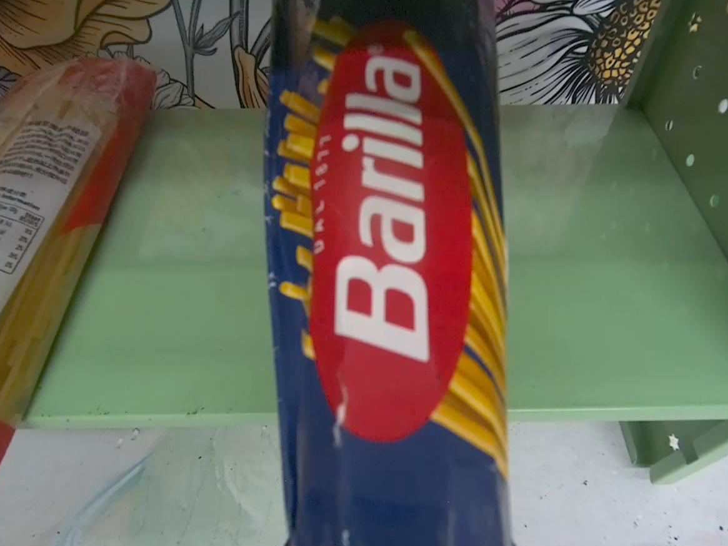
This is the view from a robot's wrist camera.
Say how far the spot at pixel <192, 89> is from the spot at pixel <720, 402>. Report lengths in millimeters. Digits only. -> 416
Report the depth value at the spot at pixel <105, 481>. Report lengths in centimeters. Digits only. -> 28.1
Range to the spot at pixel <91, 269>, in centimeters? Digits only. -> 21.6
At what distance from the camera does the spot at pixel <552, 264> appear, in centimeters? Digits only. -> 19.5
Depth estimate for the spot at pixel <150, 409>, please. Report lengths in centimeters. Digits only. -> 17.1
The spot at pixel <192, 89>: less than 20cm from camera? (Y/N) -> N
